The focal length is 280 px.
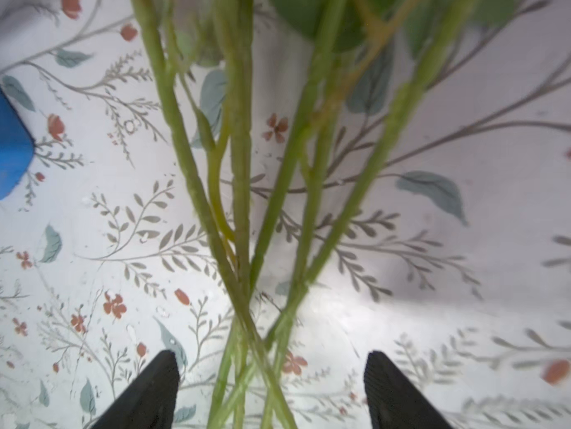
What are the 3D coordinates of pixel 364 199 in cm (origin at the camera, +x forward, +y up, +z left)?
(10.9, 0.5, -3.0)

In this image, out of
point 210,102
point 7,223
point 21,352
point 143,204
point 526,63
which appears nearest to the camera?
point 526,63

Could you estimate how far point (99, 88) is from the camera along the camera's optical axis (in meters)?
0.12

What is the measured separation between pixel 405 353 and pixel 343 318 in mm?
29

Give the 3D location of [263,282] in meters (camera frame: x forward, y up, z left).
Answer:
(0.129, -0.029, 0.010)

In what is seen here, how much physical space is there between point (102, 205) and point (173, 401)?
3.87 inches

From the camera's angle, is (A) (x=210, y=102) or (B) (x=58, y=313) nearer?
(A) (x=210, y=102)

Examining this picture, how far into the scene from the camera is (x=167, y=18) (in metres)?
0.11

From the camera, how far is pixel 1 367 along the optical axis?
0.669ft

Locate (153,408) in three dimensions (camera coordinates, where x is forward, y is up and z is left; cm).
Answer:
(7.7, -5.1, 3.7)

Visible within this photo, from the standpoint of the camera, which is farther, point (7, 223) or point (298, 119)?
point (7, 223)

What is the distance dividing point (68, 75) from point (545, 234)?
204mm

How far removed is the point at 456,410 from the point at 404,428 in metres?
0.07

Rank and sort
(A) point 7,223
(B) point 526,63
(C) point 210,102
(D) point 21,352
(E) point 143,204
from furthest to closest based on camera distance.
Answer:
(D) point 21,352 > (A) point 7,223 > (E) point 143,204 > (C) point 210,102 > (B) point 526,63

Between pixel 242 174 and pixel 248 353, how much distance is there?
0.08m

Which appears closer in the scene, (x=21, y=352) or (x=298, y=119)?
(x=298, y=119)

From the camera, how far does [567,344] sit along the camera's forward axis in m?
0.11

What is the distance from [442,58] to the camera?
0.298 ft

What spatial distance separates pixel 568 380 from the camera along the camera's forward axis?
0.358ft

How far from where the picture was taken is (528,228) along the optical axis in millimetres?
99

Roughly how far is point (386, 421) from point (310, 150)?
86 mm

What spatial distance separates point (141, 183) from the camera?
0.13 m

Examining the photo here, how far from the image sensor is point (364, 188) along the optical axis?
0.354ft
